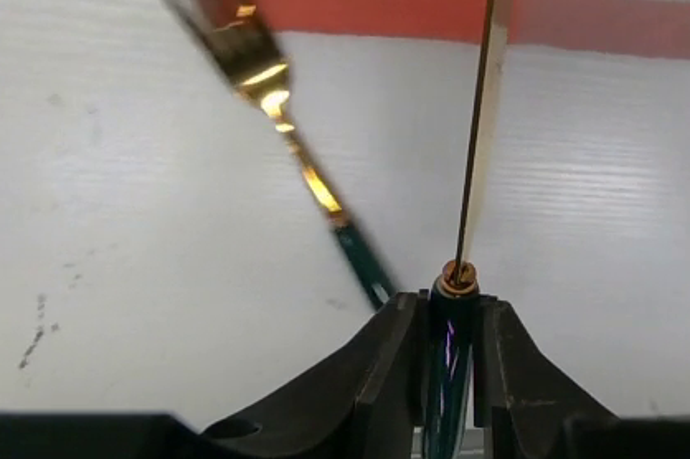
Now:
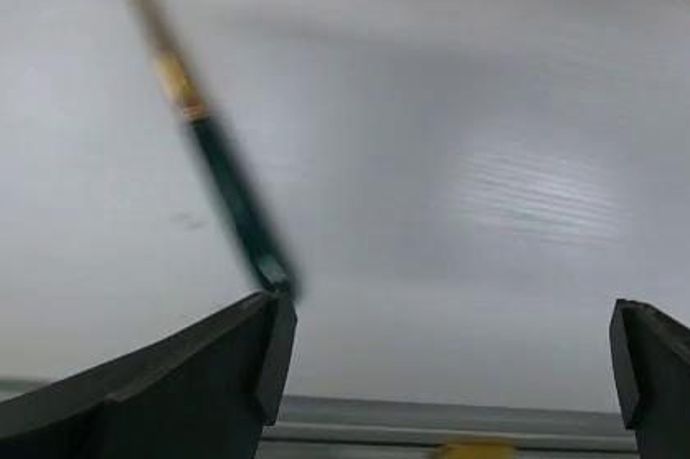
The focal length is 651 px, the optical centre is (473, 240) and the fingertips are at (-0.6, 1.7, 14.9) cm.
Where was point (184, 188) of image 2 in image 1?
[332, 278]
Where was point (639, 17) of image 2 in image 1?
[686, 86]
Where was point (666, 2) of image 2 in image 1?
out of view
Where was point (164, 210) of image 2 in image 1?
[320, 297]
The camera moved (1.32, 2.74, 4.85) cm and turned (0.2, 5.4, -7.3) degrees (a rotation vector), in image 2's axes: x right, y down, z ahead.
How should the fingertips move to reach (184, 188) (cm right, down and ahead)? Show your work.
Same point in image 1: (332, 278)
Lens distortion: small
Corrected for the turn = (332, 278) rotated by (-0.2, -5.4, 7.3) degrees = (262, 259)
Disparity in x = 262 - 184 = 78 px
Pixels from centre = 262 - 473 = -211 px
Depth = (focal length × move right - pixels from centre × move ahead) / disparity = (651 × 1.32 - (-211) × 4.85) / 78 = (859.32 - (-1023.35)) / 78 = 1882.67 / 78 = 24.1 cm
Right of the camera = (x - centre x) × depth / focal length = (184 - 473) × 24.1 / 651 = -10.7 cm
Down from the camera = (y - centre y) × depth / focal length = (188 - 240) × 24.1 / 651 = -1.9 cm
From the fingertips = (right, down, depth) - fingertips = (-10.7, -1.9, 24.1) - (-0.6, 1.7, 14.9) = (-10.1, -3.6, 9.2) cm
Would closing now pinch that exact spot? no
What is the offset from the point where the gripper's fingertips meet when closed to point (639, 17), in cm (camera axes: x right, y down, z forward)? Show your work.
Same point in image 1: (686, 86)
Lens distortion: small
Corrected for the turn = (686, 86) rotated by (-0.2, -5.4, 7.3) degrees = (637, 116)
Disparity in y = 116 - 17 = 99 px
Pixels from centre = 116 - 240 = -124 px
Depth = (focal length × move down - pixels from centre × move ahead) / disparity = (651 × 2.74 - (-124) × 4.85) / 99 = (1783.74 - (-601.4)) / 99 = 2385.14 / 99 = 24.1 cm
Right of the camera = (x - centre x) × depth / focal length = (639 - 473) × 24.1 / 651 = 6.1 cm
Down from the camera = (y - centre y) × depth / focal length = (17 - 240) × 24.1 / 651 = -8.3 cm
From the fingertips = (right, down, depth) - fingertips = (6.1, -8.3, 24.1) - (-0.6, 1.7, 14.9) = (6.7, -10.0, 9.2) cm
Would closing now pinch that exact spot? no
